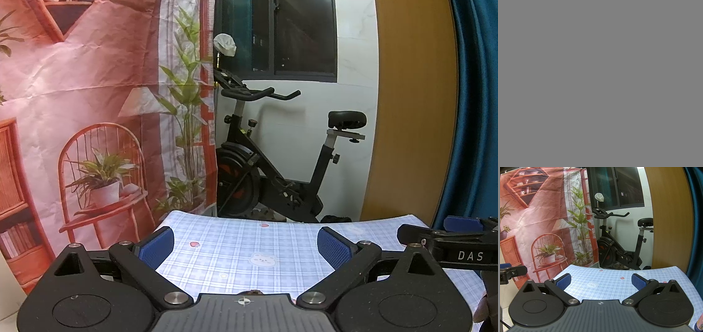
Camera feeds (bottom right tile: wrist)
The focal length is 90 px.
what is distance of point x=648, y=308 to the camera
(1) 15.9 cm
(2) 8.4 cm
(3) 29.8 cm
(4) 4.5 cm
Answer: 4
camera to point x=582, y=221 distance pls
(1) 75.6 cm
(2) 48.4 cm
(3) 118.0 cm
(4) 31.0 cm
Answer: 3
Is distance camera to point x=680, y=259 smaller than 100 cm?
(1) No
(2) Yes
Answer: 2
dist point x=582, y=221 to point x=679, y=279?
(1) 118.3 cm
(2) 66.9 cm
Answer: 1
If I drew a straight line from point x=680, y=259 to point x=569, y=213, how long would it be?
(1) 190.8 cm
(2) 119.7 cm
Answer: 2
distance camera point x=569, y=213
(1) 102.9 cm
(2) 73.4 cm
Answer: 1
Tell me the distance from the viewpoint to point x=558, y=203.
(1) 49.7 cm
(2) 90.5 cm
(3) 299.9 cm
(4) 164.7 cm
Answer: 2
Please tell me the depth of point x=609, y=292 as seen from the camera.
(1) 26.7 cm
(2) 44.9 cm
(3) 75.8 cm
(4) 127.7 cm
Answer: 2
